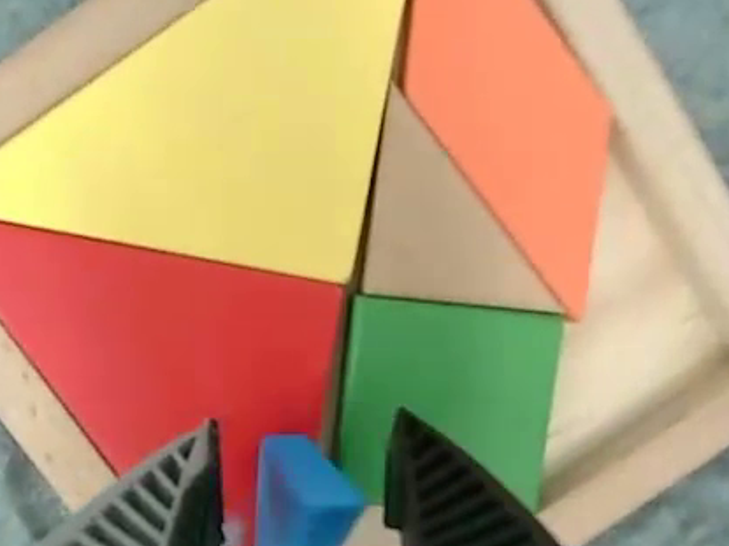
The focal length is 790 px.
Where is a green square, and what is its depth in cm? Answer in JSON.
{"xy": [473, 369], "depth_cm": 13.5}
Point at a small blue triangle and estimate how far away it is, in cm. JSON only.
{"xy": [310, 506], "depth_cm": 11.0}
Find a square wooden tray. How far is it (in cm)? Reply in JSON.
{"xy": [691, 348], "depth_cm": 14.3}
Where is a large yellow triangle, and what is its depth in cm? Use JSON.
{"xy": [223, 144], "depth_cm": 12.9}
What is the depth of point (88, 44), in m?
0.126
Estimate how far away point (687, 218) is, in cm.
13.4
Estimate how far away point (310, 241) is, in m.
0.131
